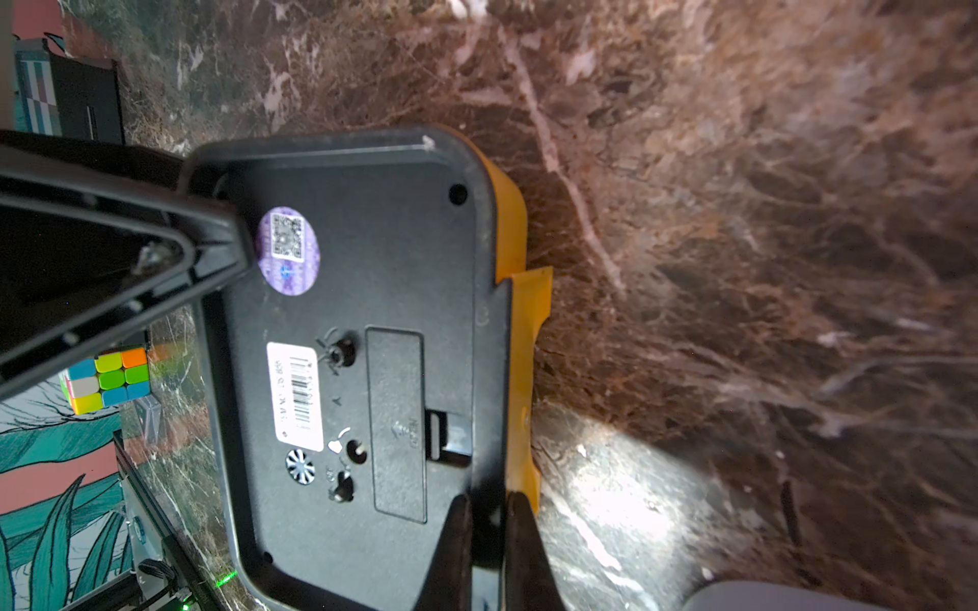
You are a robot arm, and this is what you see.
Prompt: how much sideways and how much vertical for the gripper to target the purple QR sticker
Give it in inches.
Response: left: 2.5, then up: 2.2

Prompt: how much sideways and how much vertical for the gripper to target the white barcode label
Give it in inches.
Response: left: 2.6, then up: 0.5

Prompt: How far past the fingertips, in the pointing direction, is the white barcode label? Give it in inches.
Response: 1.2

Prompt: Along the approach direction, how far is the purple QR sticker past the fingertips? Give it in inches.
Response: 1.7

